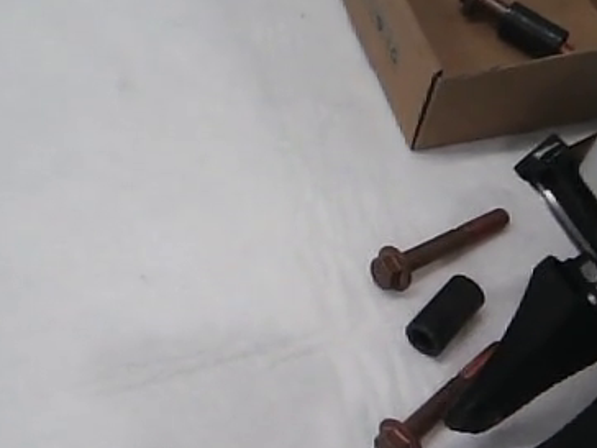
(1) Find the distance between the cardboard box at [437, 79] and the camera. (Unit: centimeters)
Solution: 35.5 cm
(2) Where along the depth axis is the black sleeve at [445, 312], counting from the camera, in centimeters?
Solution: 32.9 cm
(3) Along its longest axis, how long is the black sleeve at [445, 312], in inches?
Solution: 1.5 in
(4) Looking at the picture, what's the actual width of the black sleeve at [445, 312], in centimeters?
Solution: 1.7 cm
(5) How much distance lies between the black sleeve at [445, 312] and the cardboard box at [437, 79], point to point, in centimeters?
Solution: 10.5 cm
